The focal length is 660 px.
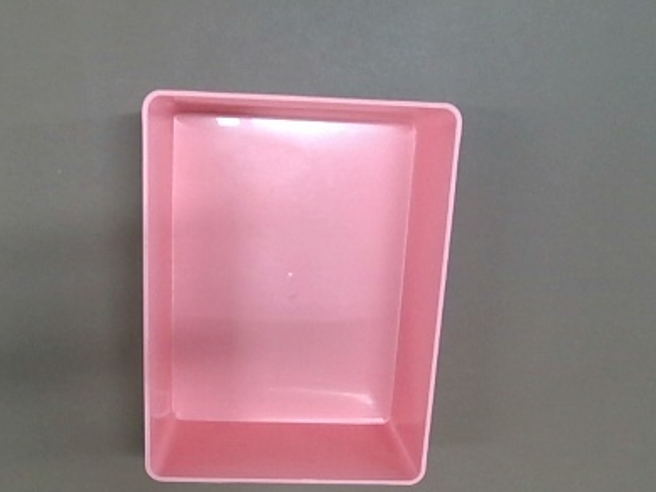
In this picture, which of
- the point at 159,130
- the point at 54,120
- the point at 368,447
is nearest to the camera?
the point at 159,130

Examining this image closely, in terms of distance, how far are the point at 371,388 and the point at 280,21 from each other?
0.353m

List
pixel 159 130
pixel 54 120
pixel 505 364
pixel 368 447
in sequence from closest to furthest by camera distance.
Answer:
1. pixel 159 130
2. pixel 54 120
3. pixel 368 447
4. pixel 505 364

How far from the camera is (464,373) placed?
65.3 cm

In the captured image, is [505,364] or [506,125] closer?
[506,125]

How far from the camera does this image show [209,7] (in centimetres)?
56.8

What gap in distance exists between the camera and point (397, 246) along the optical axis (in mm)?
623

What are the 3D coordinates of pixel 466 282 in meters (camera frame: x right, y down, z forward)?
(0.132, 0.035, 0.636)

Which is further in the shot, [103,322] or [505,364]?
[505,364]

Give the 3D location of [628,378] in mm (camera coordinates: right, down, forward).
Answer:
(304, 135, 673)

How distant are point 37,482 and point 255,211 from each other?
0.353m

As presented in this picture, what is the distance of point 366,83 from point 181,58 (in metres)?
0.164

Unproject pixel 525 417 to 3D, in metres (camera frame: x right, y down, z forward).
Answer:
(0.201, 0.175, 0.669)

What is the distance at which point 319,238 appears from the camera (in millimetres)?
613

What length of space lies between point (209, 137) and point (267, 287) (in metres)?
0.147

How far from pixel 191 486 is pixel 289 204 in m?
0.304

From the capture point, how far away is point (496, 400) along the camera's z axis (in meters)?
0.662

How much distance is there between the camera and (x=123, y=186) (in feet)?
1.920

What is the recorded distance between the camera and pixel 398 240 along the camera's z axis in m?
0.622

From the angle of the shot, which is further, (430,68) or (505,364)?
(505,364)

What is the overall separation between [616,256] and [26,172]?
559mm

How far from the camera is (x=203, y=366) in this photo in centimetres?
62.3

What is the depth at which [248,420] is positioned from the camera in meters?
0.637
